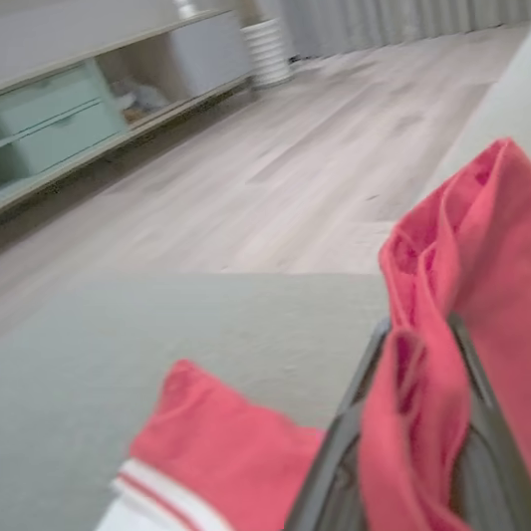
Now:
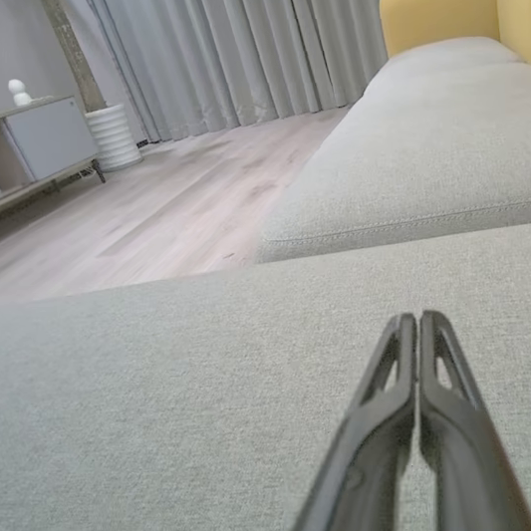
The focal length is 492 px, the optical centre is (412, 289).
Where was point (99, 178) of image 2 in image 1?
[252, 95]
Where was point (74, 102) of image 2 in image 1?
[233, 15]
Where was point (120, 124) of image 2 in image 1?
[274, 39]
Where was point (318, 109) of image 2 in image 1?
[471, 28]
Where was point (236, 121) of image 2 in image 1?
[385, 39]
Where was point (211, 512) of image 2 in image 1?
out of view
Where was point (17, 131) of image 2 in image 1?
[182, 44]
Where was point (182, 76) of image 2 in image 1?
out of view
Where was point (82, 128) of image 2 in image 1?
[239, 43]
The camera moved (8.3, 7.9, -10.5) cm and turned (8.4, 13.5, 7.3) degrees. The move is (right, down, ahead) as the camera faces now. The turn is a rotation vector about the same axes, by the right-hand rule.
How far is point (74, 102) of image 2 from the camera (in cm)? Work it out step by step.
In image 1: (233, 15)
Lens distortion: too large to triangulate
Depth by eye ≈ 258.2 cm
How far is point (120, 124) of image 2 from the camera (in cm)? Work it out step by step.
In image 1: (274, 39)
Lens distortion: small
Without the rotation = (274, 39) rotated by (-8.4, -13.5, -7.3) degrees = (122, 131)
Shift in y = 131 - 124 = 7 px, too small to triangulate
Depth by eye ≈ 298.2 cm
